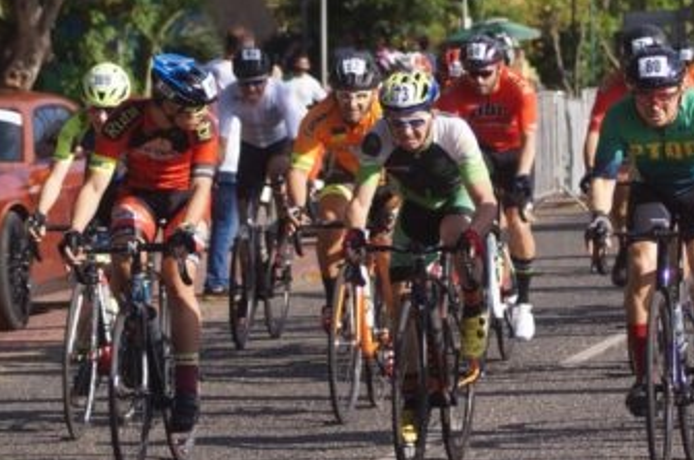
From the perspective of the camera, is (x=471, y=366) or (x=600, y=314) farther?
(x=600, y=314)

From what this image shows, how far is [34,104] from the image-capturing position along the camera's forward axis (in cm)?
2011

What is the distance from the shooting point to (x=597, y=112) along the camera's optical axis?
17420 millimetres

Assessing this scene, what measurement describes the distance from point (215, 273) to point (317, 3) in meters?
34.2

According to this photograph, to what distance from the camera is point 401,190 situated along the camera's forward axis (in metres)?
12.6

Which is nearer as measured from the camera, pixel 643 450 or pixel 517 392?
pixel 643 450

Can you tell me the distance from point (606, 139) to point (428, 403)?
161 centimetres

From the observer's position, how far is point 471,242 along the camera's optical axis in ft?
39.3

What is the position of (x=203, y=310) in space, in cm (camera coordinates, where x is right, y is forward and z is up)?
(-100, 1935, -56)

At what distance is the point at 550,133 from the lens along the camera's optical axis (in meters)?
33.7

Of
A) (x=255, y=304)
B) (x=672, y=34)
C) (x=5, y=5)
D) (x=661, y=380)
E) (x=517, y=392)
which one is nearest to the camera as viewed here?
(x=661, y=380)

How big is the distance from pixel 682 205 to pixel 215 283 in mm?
8307

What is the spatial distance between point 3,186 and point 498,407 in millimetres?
5826

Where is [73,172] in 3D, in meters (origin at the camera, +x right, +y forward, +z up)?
(-1.98, 20.16, 0.42)

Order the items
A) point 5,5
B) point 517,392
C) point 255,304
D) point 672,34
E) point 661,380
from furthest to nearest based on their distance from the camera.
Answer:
1. point 672,34
2. point 5,5
3. point 255,304
4. point 517,392
5. point 661,380

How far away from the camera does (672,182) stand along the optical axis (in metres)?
12.3

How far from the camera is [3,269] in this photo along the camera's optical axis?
18.5 meters

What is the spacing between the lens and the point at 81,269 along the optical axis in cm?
1252

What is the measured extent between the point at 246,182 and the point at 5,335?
196cm

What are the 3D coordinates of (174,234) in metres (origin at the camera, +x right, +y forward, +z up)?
(-0.74, 11.94, -0.02)

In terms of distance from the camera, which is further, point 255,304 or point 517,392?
point 255,304

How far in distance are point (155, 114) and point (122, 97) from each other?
143 centimetres

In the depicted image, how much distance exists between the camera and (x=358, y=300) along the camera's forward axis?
13.6 metres
